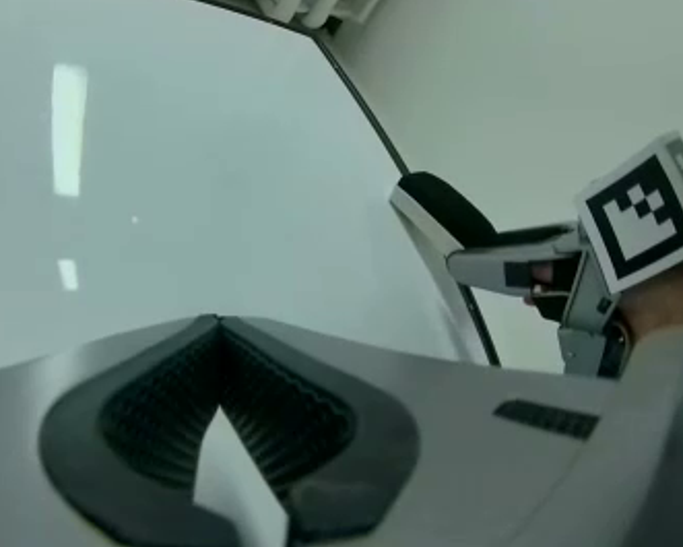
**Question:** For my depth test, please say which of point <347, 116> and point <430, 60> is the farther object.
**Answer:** Point <430, 60>.

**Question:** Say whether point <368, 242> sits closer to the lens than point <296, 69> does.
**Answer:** Yep.

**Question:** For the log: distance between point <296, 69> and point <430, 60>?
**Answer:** 109.7cm.

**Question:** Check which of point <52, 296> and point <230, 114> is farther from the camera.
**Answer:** Point <230, 114>.

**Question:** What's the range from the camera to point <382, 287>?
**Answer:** 27.4cm.

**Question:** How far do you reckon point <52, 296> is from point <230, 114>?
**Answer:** 20.8cm.

